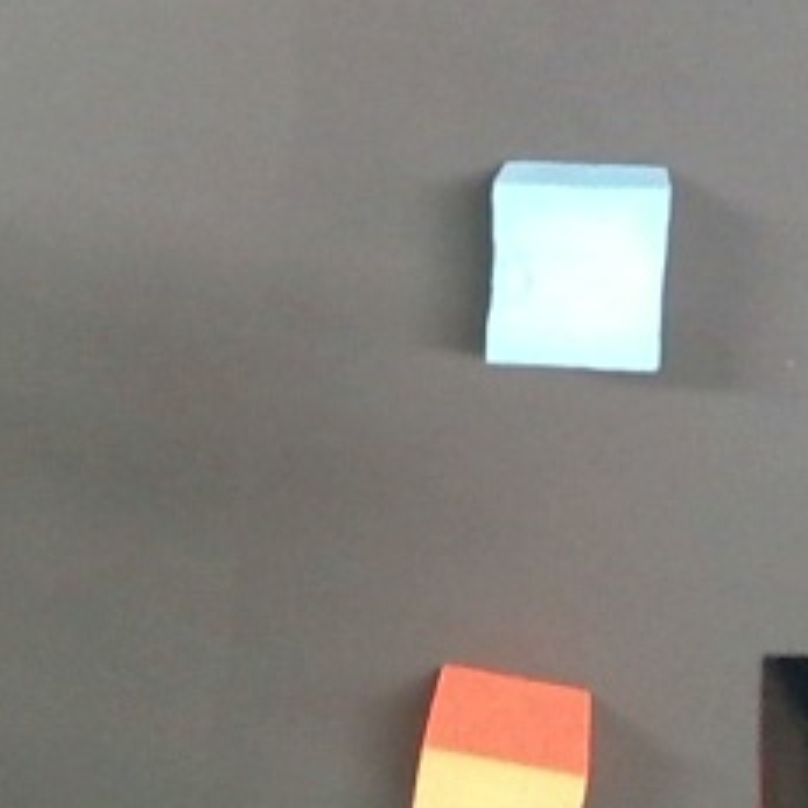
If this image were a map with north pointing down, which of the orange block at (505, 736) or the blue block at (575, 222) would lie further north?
The orange block
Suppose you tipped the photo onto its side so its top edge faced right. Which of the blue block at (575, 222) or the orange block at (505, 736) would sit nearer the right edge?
The blue block
